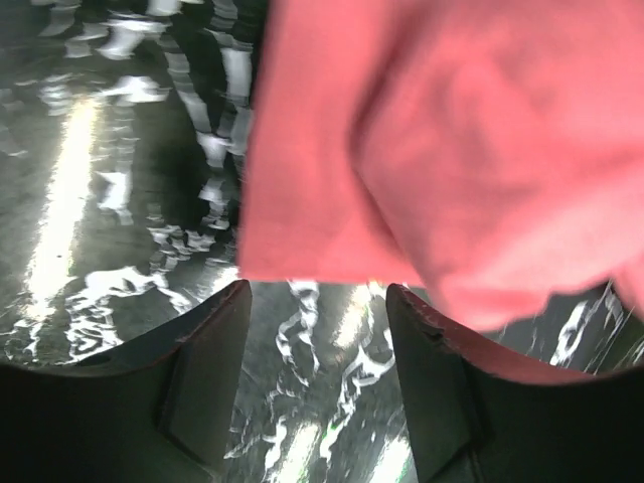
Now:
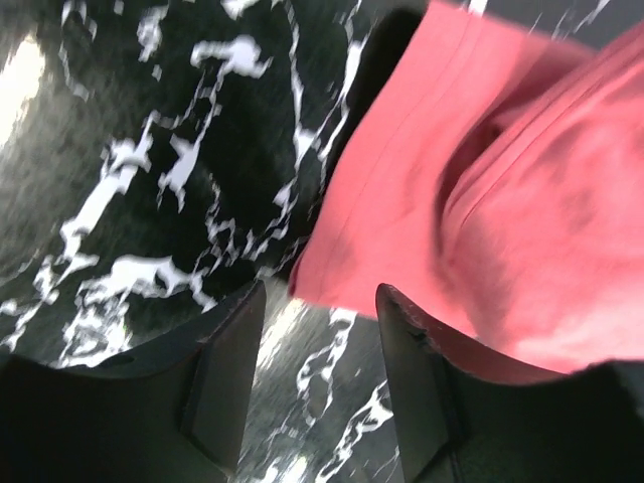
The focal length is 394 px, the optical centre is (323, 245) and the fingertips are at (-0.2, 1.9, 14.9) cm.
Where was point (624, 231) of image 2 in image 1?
[516, 162]
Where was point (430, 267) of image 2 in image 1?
[368, 224]
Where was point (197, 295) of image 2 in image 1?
[164, 289]
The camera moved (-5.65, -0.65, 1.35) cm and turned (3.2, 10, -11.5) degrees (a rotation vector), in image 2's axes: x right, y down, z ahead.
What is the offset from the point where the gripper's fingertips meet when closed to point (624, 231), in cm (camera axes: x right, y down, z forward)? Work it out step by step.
Match in image 1: (516, 162)
Lens distortion: small
Corrected for the turn = (516, 162) rotated by (-3.2, -10, 11.5) degrees = (445, 220)
Parallax in x = 445 - 624 = -179 px
Pixels from centre = 445 - 323 = 122 px
Depth = (focal length * move right - pixels from centre * move ahead) / parallax = (394 * (-5.65) - 122 * 1.35) / (-179) = (-2226.1 - 164.7) / (-179) = -2390.8 / (-179) = 13.4 cm
Right of the camera ≈ 10.4 cm
Down from the camera ≈ -0.5 cm
From the fingertips = (right, down, depth) - fingertips = (10.4, -0.5, 13.4) - (-0.2, 1.9, 14.9) = (10.6, -2.4, -1.5) cm
If I closed now, would that point be between the fingertips? no
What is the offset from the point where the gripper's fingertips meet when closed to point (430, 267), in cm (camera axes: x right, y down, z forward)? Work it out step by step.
Match in image 1: (368, 224)
Lens distortion: small
Corrected for the turn = (368, 224) rotated by (-3.2, -10, 11.5) degrees = (301, 248)
Parallax in x = 301 - 430 = -129 px
Pixels from centre = 301 - 323 = -22 px
Depth = (focal length * move right - pixels from centre * move ahead) / parallax = (394 * (-5.65) - (-22) * 1.35) / (-129) = (-2226.1 - (-29.7)) / (-129) = -2196.4 / (-129) = 17.0 cm
Right of the camera = (x - centre x) * depth / focal length = (430 - 323) * 17.0 / 394 = 4.6 cm
Down from the camera = (y - centre y) * depth / focal length = (267 - 245) * 17.0 / 394 = 0.9 cm
From the fingertips = (right, down, depth) - fingertips = (4.6, 0.9, 17.0) - (-0.2, 1.9, 14.9) = (4.8, -1.0, 2.1) cm
If I closed now, would that point be between the fingertips? no
